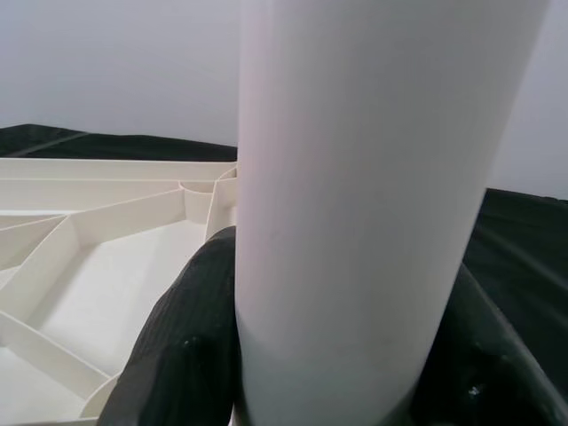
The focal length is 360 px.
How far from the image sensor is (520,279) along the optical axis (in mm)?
438

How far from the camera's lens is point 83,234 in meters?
0.318

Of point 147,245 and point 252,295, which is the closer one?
point 252,295

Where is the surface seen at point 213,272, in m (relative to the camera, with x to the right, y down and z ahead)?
(-0.013, 0.011, 0.066)

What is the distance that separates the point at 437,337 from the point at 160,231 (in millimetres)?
326

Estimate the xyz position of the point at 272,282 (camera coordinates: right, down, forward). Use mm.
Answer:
(-2, 11, 53)

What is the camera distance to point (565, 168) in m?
0.476

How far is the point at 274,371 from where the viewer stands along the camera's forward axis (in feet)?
0.186

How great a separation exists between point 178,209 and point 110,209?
6.2 centimetres

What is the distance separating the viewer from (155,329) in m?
0.057

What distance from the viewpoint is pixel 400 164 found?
0.162ft

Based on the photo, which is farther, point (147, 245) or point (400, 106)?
point (147, 245)

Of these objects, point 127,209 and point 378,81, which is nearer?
point 378,81

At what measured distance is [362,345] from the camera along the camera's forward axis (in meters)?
0.053

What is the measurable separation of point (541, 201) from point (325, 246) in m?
0.578

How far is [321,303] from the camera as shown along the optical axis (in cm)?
5.2

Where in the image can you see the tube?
(372, 204)

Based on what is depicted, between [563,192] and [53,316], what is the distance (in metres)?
0.603
